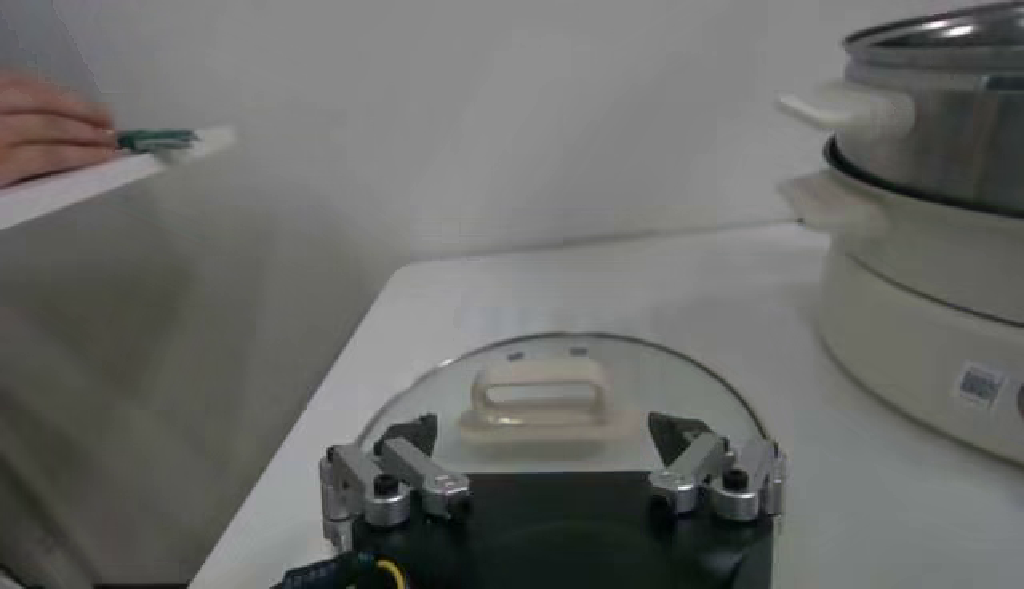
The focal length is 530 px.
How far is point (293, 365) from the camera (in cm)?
78.8
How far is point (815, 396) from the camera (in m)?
0.365
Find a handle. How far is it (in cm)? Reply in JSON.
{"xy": [852, 109], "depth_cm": 27.9}
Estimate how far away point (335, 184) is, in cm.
65.1
